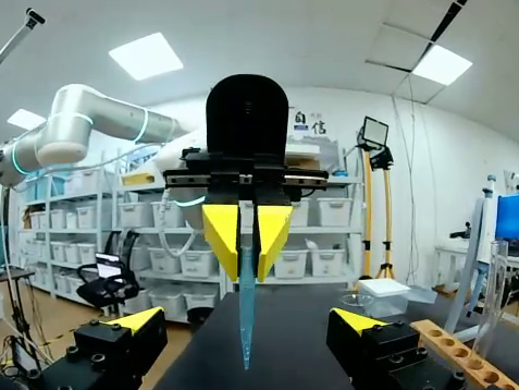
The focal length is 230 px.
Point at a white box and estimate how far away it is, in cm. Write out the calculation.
Location: (334, 209)
Edges: (334, 198), (334, 226)
Size in pixels = 226 - 198 = 28 px
Actual size: about 22.5 cm
Depth = focal length * actual size / size in pixels = 230 * 22.5 / 28 = 184.8 cm
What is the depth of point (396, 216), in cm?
216.3
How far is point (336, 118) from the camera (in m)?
2.262
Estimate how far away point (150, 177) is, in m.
2.056
